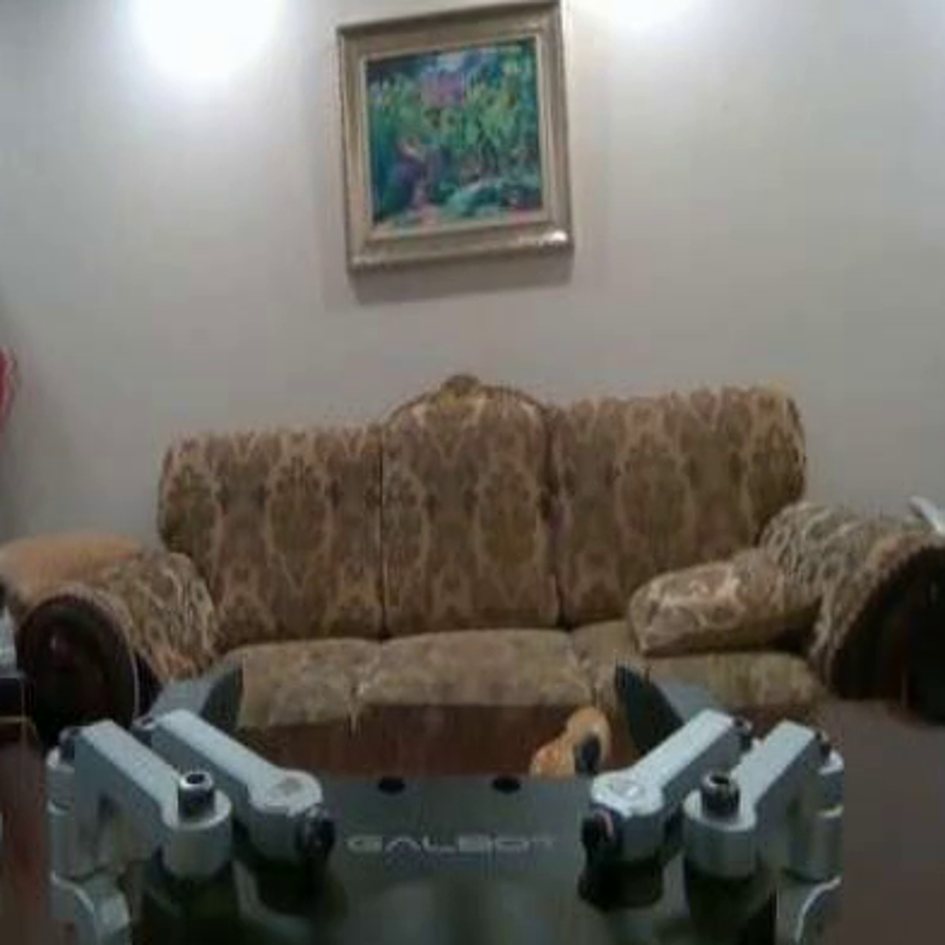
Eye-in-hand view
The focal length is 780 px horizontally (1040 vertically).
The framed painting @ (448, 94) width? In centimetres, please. 77.8 centimetres
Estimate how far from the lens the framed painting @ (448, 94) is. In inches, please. 108.7 inches
